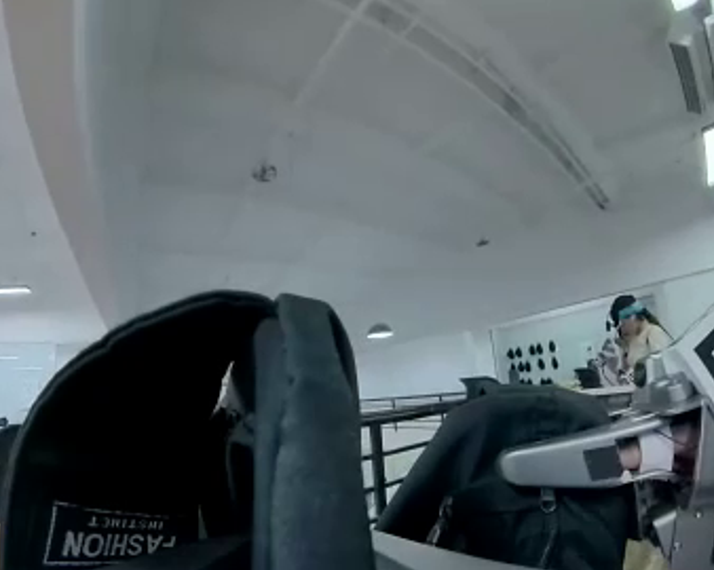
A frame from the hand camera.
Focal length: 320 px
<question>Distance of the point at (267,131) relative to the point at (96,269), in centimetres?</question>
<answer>212.9 cm.</answer>
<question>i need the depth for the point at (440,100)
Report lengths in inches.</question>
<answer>123.1 in.</answer>
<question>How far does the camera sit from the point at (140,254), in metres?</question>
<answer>4.476 m.</answer>
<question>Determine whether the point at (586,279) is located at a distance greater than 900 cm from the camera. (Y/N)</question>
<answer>N.</answer>
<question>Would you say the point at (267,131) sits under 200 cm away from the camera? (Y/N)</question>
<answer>N.</answer>
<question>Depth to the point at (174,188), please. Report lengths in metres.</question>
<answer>3.567 m.</answer>
